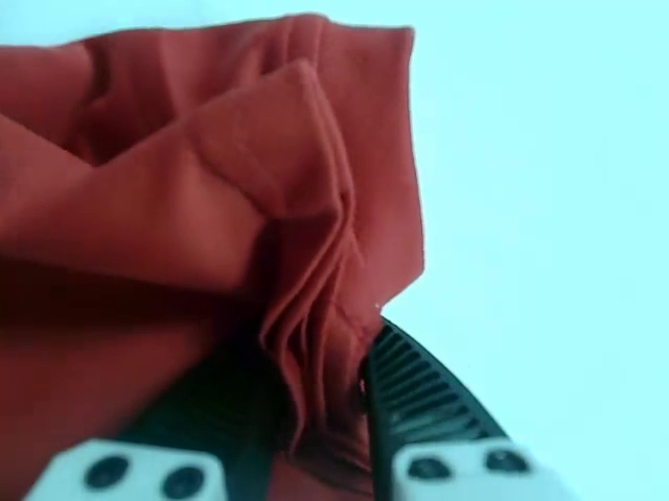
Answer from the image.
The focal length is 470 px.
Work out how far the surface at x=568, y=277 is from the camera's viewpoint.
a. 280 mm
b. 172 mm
b.

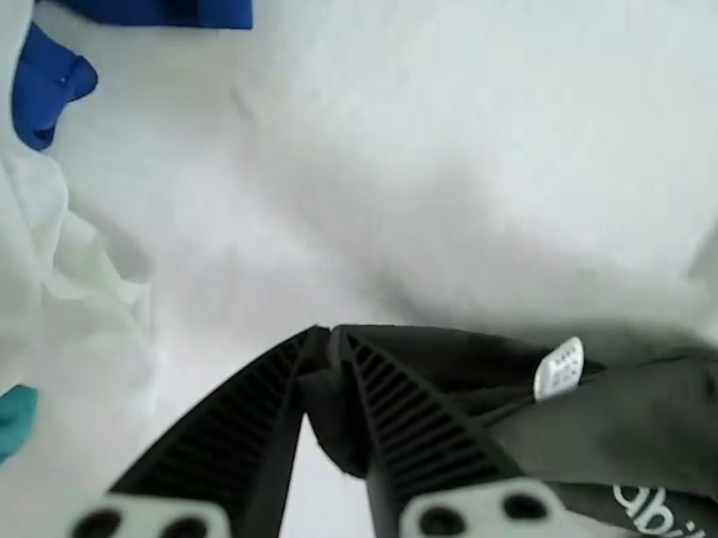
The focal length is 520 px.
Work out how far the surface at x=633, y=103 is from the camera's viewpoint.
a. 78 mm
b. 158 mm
b.

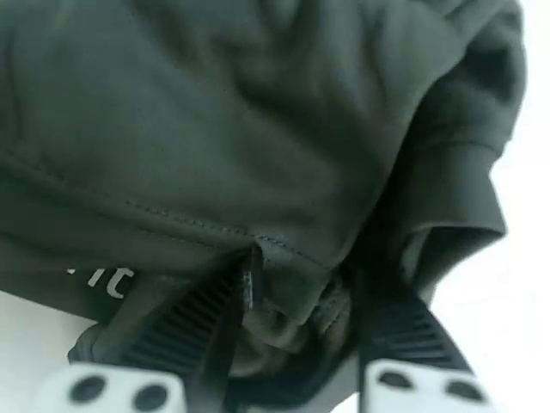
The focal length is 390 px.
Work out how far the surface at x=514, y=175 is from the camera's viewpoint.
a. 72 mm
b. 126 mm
b.

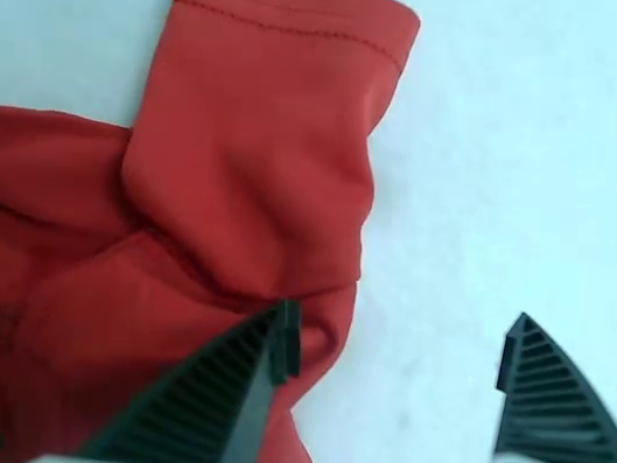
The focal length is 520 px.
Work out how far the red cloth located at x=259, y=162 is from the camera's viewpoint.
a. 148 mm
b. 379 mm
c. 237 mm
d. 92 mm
a.

